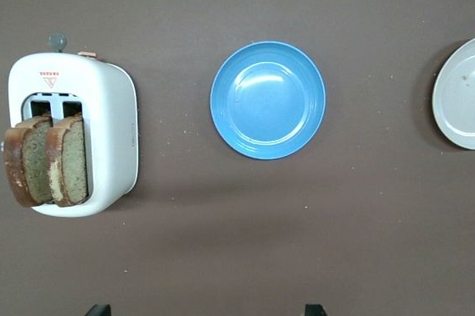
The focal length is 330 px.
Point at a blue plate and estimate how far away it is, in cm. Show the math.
Location: (267, 94)
Edge pixels: (268, 41), (268, 158)
Size in the image = 158 - 41 = 117 px
True size ≈ 19.6 cm
Distance = focal length · true size / size in the image = 330 · 19.6 / 117 = 55.3 cm
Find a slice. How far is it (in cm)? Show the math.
Location: (26, 137)
Edge pixels: (27, 119), (27, 206)
Size in the image = 206 - 119 = 87 px
True size ≈ 10.5 cm
Distance = focal length · true size / size in the image = 330 · 10.5 / 87 = 39.8 cm
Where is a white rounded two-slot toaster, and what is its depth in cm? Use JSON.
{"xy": [62, 84], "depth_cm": 42.0}
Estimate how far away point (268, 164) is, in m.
0.61
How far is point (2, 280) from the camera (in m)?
0.66
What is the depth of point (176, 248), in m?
0.65
